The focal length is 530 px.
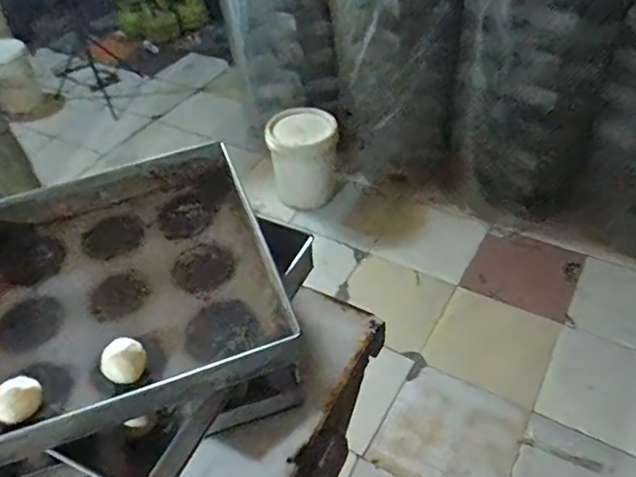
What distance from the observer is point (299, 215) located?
2336 millimetres

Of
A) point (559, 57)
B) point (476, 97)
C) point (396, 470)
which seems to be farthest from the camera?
point (476, 97)

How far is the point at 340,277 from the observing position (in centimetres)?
212.4

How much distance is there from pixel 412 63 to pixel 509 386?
129.0 cm

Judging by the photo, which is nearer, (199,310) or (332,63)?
(199,310)

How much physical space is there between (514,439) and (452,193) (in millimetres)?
1096

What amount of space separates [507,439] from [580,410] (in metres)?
0.386

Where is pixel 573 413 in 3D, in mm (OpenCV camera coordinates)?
(874, 598, 1805)

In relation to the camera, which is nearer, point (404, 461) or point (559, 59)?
point (404, 461)

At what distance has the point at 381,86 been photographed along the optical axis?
7.377 ft

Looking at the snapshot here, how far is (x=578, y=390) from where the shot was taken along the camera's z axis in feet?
5.858

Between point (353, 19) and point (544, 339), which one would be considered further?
point (353, 19)

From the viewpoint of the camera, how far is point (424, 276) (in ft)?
6.757

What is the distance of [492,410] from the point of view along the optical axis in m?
1.635

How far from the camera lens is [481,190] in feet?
7.531

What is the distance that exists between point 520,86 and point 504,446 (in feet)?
4.326

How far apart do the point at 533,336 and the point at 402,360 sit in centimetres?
49.2

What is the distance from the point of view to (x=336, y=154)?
2345 millimetres

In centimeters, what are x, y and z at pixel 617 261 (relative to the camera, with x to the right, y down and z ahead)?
(116.2, 8.9, 207.2)

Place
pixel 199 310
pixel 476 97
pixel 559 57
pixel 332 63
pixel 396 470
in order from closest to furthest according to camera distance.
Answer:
pixel 199 310, pixel 396 470, pixel 559 57, pixel 476 97, pixel 332 63

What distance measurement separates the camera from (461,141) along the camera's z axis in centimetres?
222.3

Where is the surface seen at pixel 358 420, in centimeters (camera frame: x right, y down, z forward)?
(12.4, 56.7, 163.1)

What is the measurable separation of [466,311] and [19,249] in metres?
1.594
